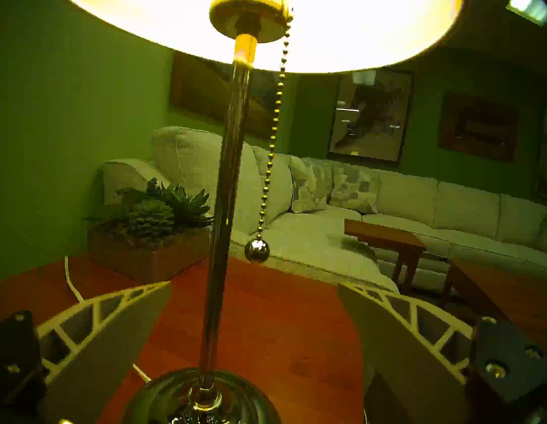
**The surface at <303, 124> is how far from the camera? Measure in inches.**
114.4 in.

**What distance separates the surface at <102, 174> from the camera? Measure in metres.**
0.785 m.

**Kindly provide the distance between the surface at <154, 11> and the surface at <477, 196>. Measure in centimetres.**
291.5 cm.

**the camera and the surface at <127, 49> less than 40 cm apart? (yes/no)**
No.

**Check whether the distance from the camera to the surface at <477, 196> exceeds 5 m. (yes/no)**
No.

